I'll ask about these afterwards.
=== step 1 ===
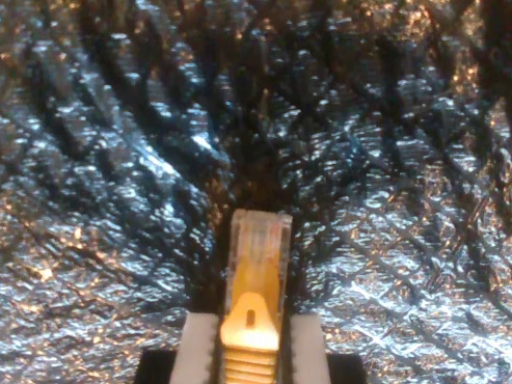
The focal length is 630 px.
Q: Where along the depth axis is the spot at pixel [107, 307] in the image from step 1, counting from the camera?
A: 5.4 inches
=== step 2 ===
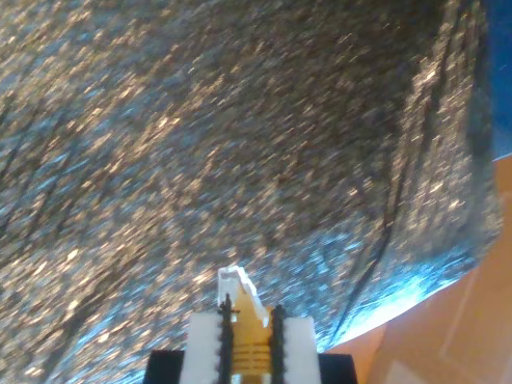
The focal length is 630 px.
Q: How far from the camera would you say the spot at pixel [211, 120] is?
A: 9.8 inches
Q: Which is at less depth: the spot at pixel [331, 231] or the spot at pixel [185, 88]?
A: the spot at pixel [185, 88]
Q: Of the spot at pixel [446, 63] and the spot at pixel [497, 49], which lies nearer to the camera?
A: the spot at pixel [446, 63]
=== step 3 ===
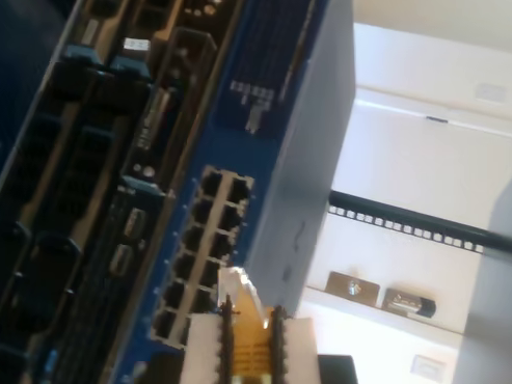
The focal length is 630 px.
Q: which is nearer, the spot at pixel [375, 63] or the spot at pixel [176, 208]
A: the spot at pixel [176, 208]
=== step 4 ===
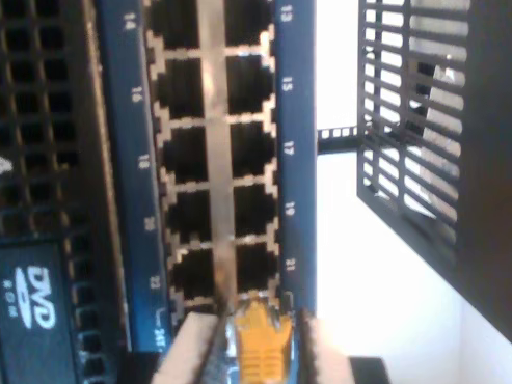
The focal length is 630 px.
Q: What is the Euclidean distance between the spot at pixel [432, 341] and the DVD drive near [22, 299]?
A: 124.7 inches
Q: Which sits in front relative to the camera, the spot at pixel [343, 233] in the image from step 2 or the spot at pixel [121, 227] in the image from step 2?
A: the spot at pixel [121, 227] in the image from step 2
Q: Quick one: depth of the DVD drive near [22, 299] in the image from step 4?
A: 5.1 inches
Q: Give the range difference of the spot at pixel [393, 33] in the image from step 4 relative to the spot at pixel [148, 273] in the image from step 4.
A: 14.6 inches
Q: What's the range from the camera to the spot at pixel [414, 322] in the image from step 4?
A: 118.0 inches
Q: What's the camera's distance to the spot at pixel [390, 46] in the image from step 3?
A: 96.9 inches
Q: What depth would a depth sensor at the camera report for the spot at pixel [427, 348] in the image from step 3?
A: 79.0 inches
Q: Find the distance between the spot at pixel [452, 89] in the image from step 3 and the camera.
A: 92.1 inches
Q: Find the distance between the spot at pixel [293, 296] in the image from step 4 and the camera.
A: 6.2 inches
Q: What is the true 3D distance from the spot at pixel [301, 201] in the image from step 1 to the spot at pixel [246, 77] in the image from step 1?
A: 1.1 inches
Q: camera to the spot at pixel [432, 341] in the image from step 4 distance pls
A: 121.3 inches
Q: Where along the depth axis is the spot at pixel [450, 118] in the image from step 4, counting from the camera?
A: 16.9 inches
